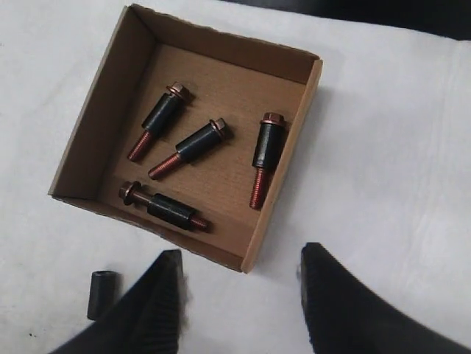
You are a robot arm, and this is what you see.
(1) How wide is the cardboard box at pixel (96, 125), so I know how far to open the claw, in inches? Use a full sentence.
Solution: Side to side, the width of the cardboard box at pixel (96, 125) is about 5.8 inches.
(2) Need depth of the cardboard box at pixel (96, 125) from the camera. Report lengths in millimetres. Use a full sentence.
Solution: The camera is separated from the cardboard box at pixel (96, 125) by 272 millimetres.
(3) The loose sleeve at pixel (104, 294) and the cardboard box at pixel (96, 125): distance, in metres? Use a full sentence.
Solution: As the crow flies, the loose sleeve at pixel (104, 294) to the cardboard box at pixel (96, 125) is 0.129 metres.
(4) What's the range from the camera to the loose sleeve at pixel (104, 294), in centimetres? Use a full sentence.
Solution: From the lens, the loose sleeve at pixel (104, 294) is about 27.9 centimetres away.
